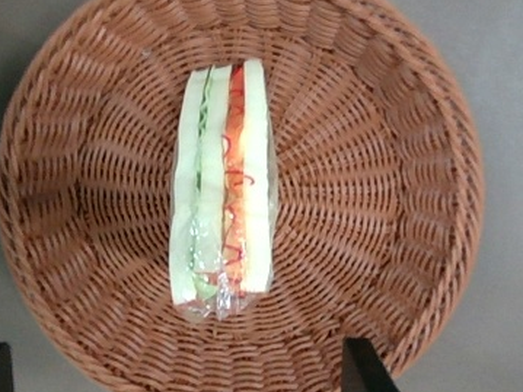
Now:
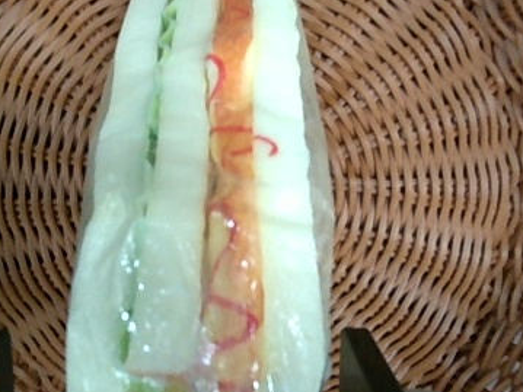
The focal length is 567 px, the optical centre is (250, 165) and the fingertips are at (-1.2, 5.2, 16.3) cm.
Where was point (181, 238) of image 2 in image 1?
[213, 222]
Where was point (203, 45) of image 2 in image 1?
[220, 129]
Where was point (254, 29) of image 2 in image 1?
[244, 122]
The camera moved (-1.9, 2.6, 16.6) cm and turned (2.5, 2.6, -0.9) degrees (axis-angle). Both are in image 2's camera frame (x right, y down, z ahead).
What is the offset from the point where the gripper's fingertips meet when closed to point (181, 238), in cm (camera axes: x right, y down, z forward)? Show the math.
Same point in image 1: (213, 222)
Lens distortion: small
With the camera's turn undone = (213, 222) rotated by (-2.5, -2.6, 0.9) degrees = (186, 247)
Parallax in y = 247 - 238 = 9 px, too small to triangulate
Depth ≈ 11.7 cm
Right of the camera = (x - centre x) * depth / focal length = (181 - 250) * 11.7 / 567 = -1.4 cm
Down from the camera = (y - centre y) * depth / focal length = (238 - 165) * 11.7 / 567 = 1.5 cm
Offset = (right, down, depth) - fingertips = (-1.4, 1.5, 11.7) - (-1.2, 5.2, 16.3) = (-0.2, -3.7, -4.6) cm
If I closed now, would that point be between the fingertips? no
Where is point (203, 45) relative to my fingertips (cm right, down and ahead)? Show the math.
Same point in image 1: (220, 129)
Lens distortion: small
With the camera's turn undone = (220, 129) rotated by (-2.5, -2.6, 0.9) degrees = (195, 153)
Parallax in y = 153 - 45 = 108 px
Pixels from centre = 153 - 165 = -12 px
Depth = (focal length * move down - pixels from centre * move ahead) / parallax = (567 * 2.6 - (-12) * 16.6) / 108 = (1474.2 - (-199.2)) / 108 = 1673.4 / 108 = 15.5 cm
Right of the camera = (x - centre x) * depth / focal length = (203 - 250) * 15.5 / 567 = -1.3 cm
Down from the camera = (y - centre y) * depth / focal length = (45 - 165) * 15.5 / 567 = -3.3 cm
Offset = (right, down, depth) - fingertips = (-1.3, -3.3, 15.5) - (-1.2, 5.2, 16.3) = (-0.1, -8.5, -0.8) cm
If I closed now, would that point be between the fingertips? no
